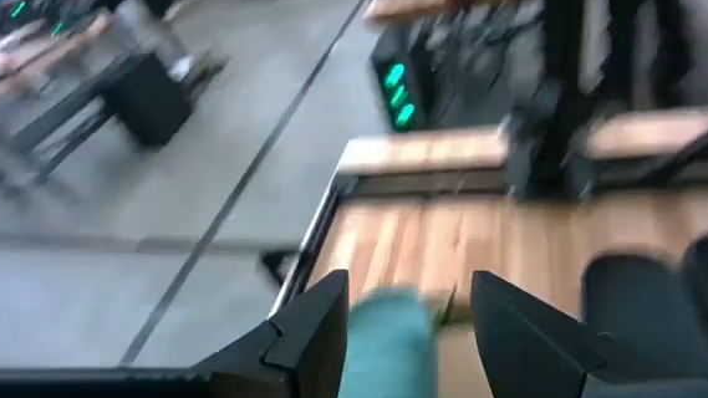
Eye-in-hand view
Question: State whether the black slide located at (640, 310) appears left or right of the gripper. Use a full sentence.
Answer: With respect to the fingers, the black slide located at (640, 310) is located on the right.

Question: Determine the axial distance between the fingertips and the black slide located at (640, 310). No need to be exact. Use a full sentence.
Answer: The forward offset of the black slide located at (640, 310) from the gripper's fingertips along the approach axis is 6 in.

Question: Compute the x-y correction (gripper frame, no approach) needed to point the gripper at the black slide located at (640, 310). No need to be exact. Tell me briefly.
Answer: Move the gripper 7 in right and 4 in down.

